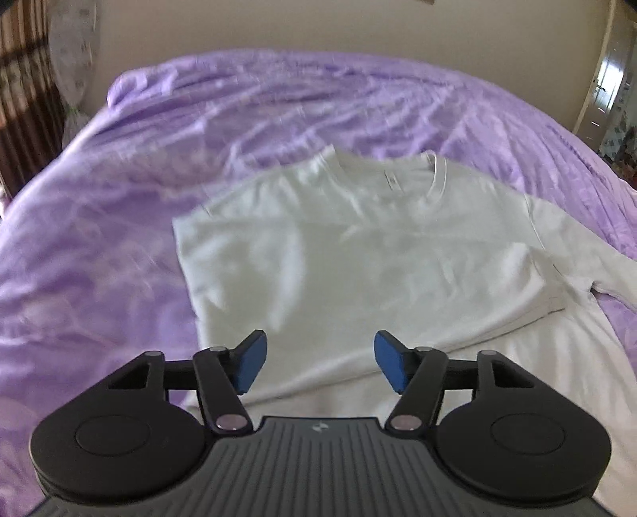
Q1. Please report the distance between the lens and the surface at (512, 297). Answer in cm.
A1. 29.3 cm

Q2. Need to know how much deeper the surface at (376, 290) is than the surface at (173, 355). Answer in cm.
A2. 6.7 cm

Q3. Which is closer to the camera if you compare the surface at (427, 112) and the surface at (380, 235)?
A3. the surface at (380, 235)

